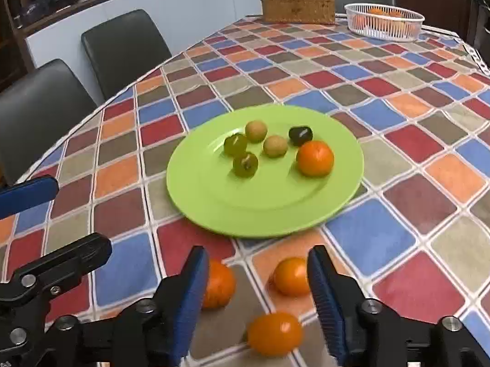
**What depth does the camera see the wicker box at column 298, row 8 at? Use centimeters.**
It's 83.8cm away.

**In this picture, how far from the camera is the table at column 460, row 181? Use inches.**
The table at column 460, row 181 sits about 10.8in away.

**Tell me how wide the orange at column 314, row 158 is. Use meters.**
0.039m or so.

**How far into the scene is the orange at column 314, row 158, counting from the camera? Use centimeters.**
Depth: 28.4cm.

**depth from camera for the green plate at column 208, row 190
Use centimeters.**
Looks like 30.0cm.

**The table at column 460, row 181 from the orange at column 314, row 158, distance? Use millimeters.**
Roughly 185mm.

